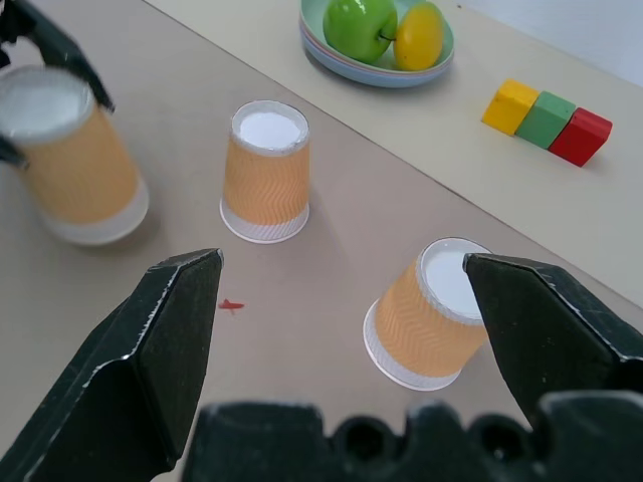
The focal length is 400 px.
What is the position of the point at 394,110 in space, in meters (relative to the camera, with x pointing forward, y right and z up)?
(0.444, 0.087, 0.141)

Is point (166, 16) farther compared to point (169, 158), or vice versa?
point (166, 16)

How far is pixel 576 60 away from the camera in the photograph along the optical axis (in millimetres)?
603

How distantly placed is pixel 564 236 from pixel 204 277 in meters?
0.38

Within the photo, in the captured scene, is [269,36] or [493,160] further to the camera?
[269,36]

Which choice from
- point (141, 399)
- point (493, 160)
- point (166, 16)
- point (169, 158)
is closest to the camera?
point (141, 399)

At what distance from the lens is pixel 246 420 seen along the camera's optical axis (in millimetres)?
47

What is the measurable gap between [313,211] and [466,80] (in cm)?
31.6

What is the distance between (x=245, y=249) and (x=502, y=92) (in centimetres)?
33.1

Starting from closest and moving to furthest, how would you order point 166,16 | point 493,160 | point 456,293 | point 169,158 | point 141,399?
point 141,399 → point 456,293 → point 169,158 → point 493,160 → point 166,16

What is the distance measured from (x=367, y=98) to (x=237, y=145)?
24.2 centimetres

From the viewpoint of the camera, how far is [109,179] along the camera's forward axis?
0.790 ft

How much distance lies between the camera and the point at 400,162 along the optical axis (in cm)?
39.5

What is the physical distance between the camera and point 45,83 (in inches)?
8.50

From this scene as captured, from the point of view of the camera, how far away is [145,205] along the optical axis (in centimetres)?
27.7

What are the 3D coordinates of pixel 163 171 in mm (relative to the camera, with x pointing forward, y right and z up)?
(335, -130, 55)

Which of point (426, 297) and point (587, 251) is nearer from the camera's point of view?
point (426, 297)

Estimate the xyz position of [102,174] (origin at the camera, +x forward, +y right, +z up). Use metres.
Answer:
(0.236, -0.127, 0.037)

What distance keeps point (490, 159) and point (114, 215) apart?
36.2 centimetres

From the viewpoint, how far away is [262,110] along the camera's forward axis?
0.896 feet

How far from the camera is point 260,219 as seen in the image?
290mm

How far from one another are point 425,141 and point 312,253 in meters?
0.20

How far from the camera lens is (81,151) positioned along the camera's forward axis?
21.7 centimetres
